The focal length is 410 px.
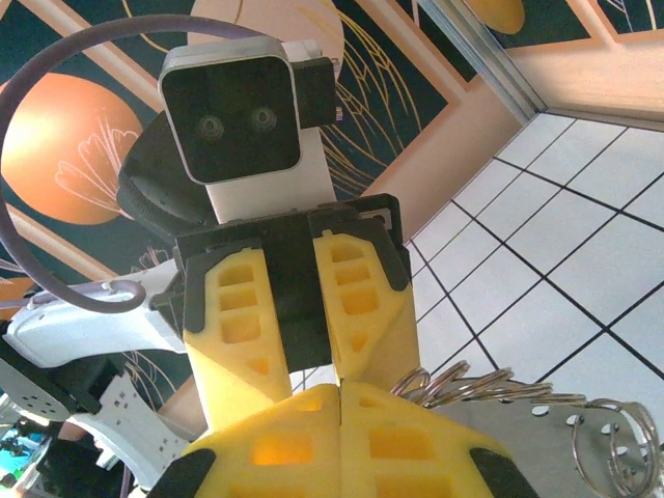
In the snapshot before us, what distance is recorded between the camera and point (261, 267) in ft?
0.447

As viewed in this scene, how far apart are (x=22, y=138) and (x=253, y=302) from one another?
0.785 m

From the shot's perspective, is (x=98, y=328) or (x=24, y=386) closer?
(x=98, y=328)

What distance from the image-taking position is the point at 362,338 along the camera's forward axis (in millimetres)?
108

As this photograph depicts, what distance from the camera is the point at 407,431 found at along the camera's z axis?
7.0 cm

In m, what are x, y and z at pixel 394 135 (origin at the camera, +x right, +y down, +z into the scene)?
(0.113, -0.212, 0.737)

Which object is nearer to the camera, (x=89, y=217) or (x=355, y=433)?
(x=355, y=433)

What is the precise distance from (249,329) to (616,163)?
51.5cm

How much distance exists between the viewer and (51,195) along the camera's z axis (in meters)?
0.734

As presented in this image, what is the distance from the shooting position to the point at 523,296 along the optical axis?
0.458m

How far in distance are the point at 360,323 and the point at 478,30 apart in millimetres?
695

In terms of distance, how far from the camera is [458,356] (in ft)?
1.567

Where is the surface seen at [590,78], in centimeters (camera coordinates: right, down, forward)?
(33.4, -22.5, 52.3)

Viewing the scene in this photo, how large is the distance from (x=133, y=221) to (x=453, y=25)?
65.6 centimetres

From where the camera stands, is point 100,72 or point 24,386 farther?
point 100,72

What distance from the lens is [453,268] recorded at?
592 millimetres

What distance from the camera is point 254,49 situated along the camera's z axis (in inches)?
5.39

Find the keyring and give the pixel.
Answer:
(489, 390)
